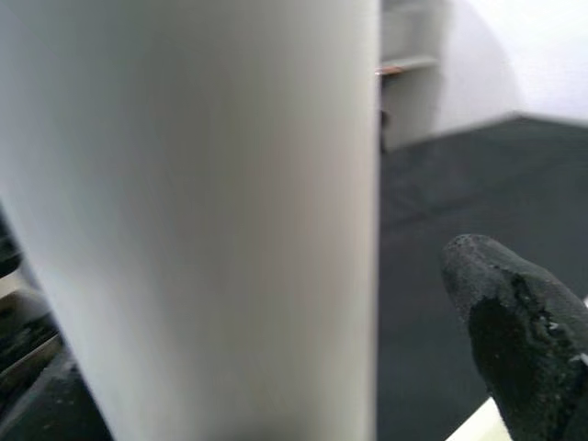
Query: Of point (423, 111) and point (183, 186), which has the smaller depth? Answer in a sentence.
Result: Looking at point (423, 111) and point (183, 186), what sits nearer the lens is point (183, 186).
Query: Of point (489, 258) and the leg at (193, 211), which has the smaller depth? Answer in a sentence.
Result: Looking at point (489, 258) and the leg at (193, 211), what sits nearer the lens is the leg at (193, 211).
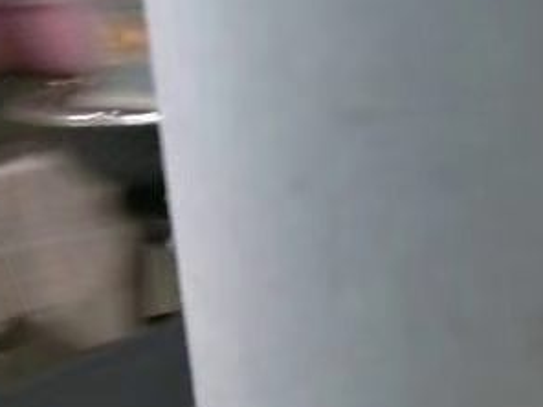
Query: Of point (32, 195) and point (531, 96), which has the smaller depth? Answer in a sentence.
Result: Looking at point (32, 195) and point (531, 96), what sits nearer the lens is point (531, 96).
